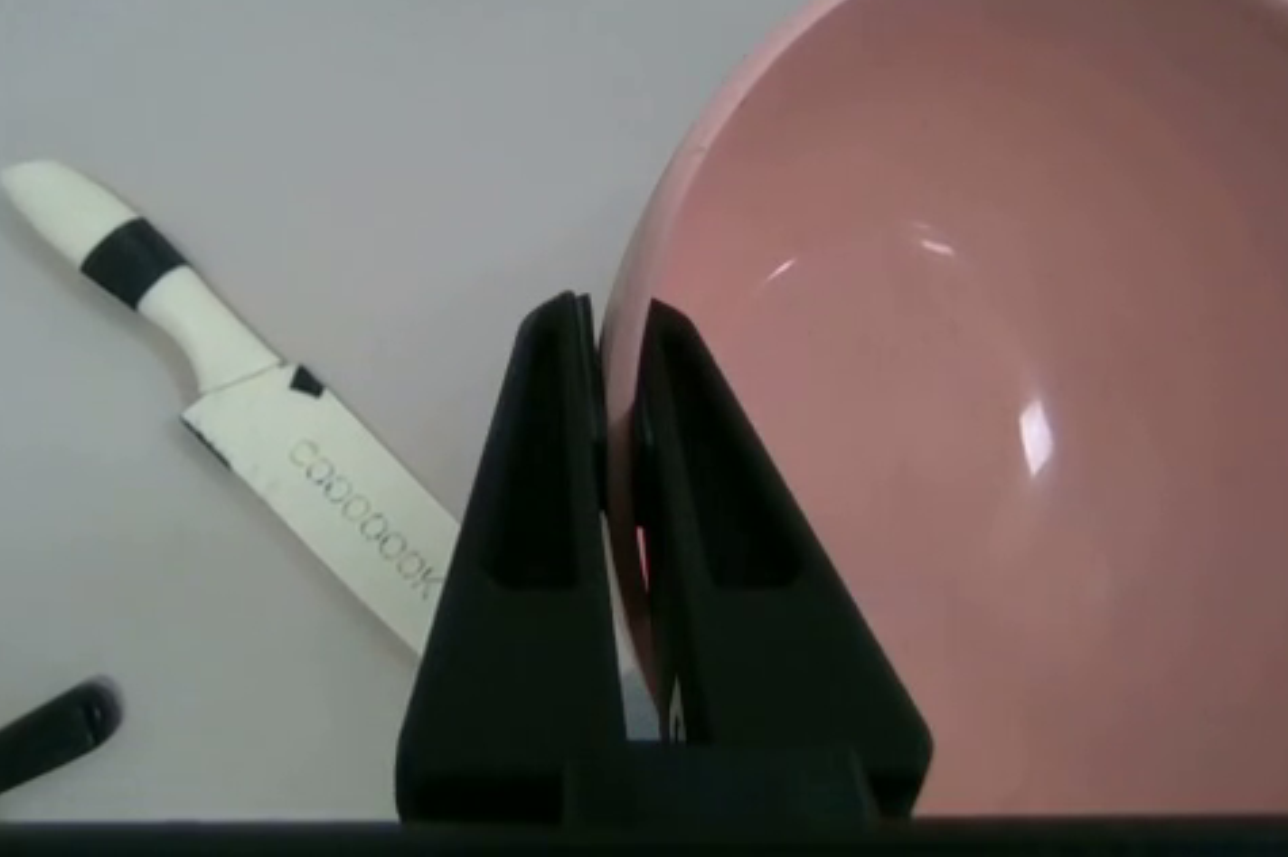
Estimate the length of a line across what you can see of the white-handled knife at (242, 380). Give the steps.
True size ≈ 4.0 cm
Edges: (192, 431), (273, 350)
Size in pixels = √((273 − 192)² + (431 − 350)²) = 115 px
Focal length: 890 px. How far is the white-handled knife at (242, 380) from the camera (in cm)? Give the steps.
Distance = focal length × true size ÷ size in pixels = 890 × 4.0 ÷ 115 = 31.0 cm
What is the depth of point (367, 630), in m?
0.30
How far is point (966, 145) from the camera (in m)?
0.14
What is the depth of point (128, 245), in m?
0.32
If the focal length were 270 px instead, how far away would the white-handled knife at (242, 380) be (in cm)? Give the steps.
Distance = focal length × true size ÷ size in pixels = 270 × 4.0 ÷ 115 = 9.4 cm
